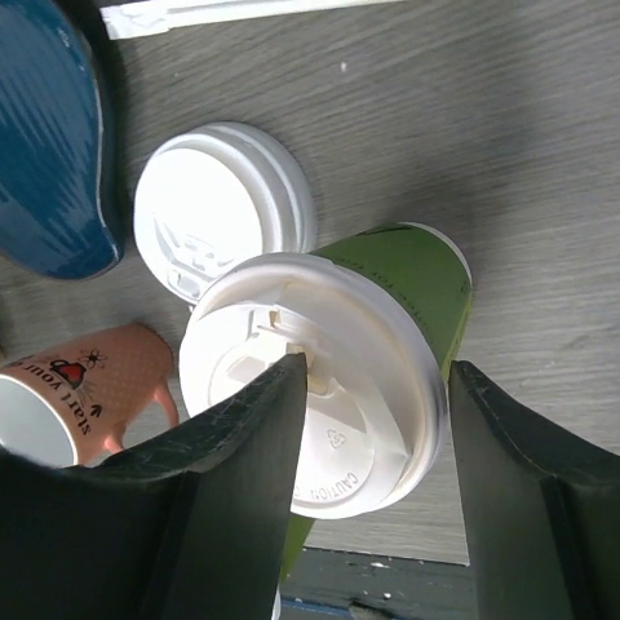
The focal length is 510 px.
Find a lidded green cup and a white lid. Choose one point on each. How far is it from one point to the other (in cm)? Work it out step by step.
Lidded green cup: at (411, 284), depth ≈ 16.4 cm
White lid: at (221, 221), depth ≈ 24.0 cm
Gap in the image plane ≈ 9.3 cm
Depth gap = 24.0 − 16.4 = 7.6 cm
Distance = √(gap in the image plane² + depth gap²) = √(9.3² + 7.6²) = 12.0 cm
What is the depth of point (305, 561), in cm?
37.0
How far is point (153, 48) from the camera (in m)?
0.251
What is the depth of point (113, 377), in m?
0.287
